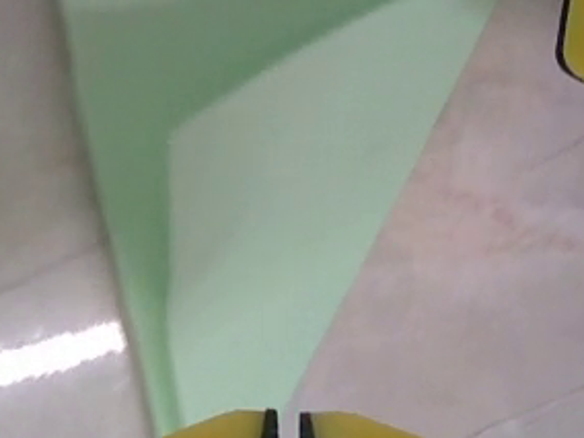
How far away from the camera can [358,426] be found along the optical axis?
0.085 metres

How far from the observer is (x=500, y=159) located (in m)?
0.177

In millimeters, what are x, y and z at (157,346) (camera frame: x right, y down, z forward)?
(-24, 22, 144)

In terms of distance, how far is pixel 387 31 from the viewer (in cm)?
15.3

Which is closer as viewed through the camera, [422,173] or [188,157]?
[188,157]

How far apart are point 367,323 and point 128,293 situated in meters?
0.053

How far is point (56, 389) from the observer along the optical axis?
136 mm

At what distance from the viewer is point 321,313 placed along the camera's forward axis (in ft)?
0.529

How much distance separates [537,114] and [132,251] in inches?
3.80

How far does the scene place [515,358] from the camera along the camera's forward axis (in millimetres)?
194

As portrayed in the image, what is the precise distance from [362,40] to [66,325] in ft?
0.242

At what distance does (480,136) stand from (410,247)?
1.11 inches

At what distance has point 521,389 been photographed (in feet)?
0.651

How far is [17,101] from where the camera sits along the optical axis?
0.121m

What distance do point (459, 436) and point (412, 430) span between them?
0.60 inches

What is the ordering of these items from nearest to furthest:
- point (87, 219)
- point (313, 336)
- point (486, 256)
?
point (87, 219), point (313, 336), point (486, 256)

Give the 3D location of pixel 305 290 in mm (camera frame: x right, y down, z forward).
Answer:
(3, 14, 158)

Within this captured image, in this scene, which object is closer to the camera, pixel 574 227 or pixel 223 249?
pixel 223 249

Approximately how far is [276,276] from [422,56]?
52mm

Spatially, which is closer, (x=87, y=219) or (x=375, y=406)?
(x=87, y=219)

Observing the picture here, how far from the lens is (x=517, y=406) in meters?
0.199

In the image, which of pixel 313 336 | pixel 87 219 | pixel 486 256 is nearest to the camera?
pixel 87 219

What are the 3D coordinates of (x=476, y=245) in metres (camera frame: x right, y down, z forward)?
(0.040, 0.006, 0.179)
